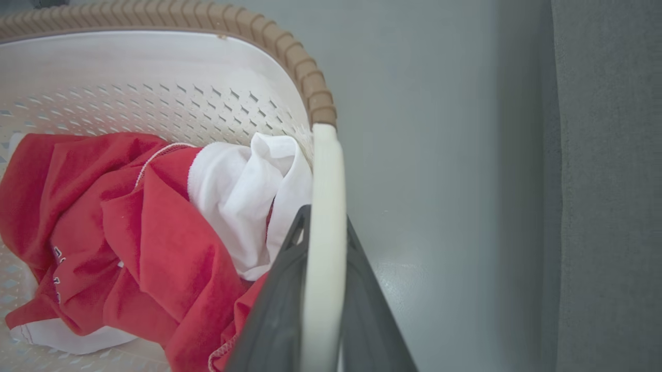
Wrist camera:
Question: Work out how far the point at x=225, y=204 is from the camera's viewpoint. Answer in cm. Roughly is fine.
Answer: About 15cm.

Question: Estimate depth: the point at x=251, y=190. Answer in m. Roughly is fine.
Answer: Somewhere near 0.15m.

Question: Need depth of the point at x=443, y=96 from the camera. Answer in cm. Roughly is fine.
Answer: 22cm from the camera.

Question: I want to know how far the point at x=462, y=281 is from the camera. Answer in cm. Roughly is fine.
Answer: It's 21cm away.

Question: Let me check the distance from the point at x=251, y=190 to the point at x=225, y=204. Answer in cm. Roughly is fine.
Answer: Just about 2cm.

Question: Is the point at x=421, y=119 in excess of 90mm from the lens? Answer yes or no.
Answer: yes

